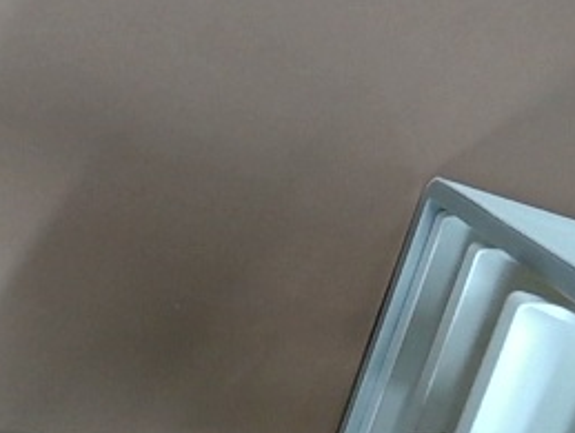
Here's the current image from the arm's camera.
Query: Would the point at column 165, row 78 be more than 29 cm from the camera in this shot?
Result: Yep.
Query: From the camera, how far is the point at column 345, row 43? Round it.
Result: ~46 cm.
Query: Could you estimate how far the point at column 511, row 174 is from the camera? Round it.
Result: ~49 cm.
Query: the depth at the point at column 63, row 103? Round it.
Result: ~44 cm.
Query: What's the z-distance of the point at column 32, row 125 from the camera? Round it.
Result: ~44 cm.
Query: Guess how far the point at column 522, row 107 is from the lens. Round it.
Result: ~48 cm.
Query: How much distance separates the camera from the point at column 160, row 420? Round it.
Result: ~50 cm.
